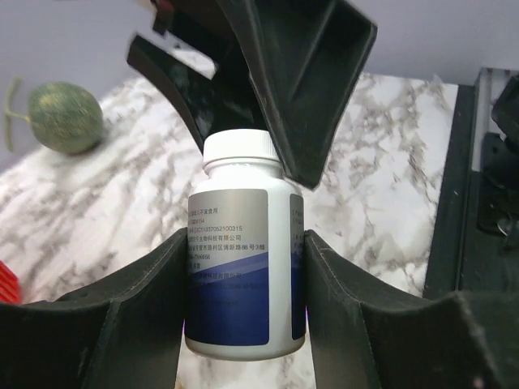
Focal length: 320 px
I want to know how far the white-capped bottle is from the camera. approx. 11.4 cm
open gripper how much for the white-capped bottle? approx. 4.4 cm
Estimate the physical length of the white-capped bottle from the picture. approx. 8.5 cm
